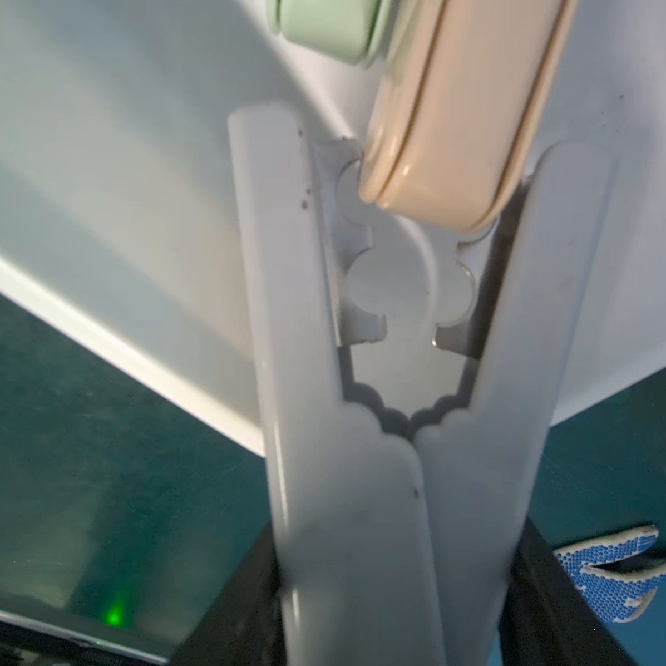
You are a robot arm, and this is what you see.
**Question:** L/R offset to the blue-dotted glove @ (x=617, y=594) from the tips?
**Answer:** 19.9cm right

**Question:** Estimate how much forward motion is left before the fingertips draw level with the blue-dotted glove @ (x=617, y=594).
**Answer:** Approx. 12.7cm

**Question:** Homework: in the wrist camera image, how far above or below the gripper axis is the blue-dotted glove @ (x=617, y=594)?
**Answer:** 24.5cm down

